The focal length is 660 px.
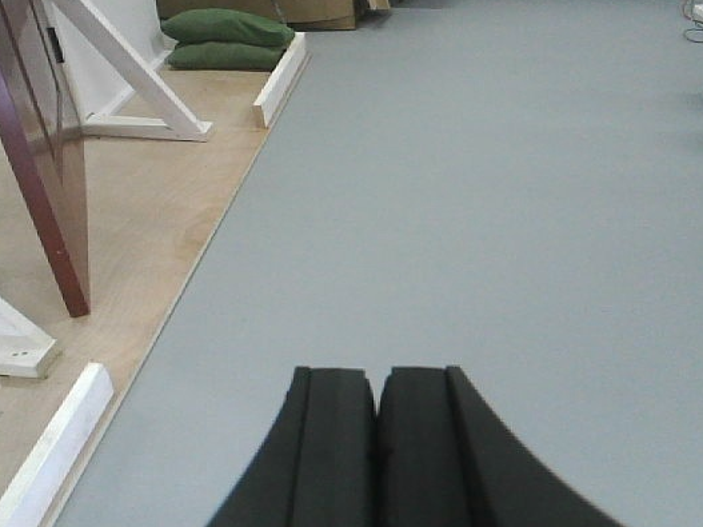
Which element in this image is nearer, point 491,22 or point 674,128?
point 674,128

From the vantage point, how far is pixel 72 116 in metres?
1.977

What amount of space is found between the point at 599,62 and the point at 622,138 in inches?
24.45

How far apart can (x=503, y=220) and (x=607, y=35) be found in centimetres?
148.4

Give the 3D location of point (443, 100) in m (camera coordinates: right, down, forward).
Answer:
(0.321, -0.569, 2.278)

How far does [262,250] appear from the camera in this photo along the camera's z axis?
1.641 m

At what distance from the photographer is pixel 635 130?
2.065m

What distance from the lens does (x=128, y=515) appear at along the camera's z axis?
1.095m

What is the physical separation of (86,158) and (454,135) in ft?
3.685

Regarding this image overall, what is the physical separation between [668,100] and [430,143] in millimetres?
882

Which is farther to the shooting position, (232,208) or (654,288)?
(232,208)

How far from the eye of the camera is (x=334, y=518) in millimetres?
101

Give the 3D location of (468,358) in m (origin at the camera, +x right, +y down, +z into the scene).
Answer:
(0.236, 0.190, 1.325)

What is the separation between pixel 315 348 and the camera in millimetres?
1366

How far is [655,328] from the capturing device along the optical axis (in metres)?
1.374

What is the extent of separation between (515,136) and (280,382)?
3.920 ft

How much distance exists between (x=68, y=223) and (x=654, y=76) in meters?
2.045

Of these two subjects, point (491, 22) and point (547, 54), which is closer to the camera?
point (547, 54)

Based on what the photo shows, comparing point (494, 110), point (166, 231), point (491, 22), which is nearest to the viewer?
point (166, 231)

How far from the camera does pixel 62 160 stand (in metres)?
1.563

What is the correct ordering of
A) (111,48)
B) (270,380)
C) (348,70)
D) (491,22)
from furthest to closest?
1. (491,22)
2. (348,70)
3. (111,48)
4. (270,380)

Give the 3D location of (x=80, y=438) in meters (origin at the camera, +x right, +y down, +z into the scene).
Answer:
(-0.463, 0.299, 1.171)

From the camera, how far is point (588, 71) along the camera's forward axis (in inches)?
95.51
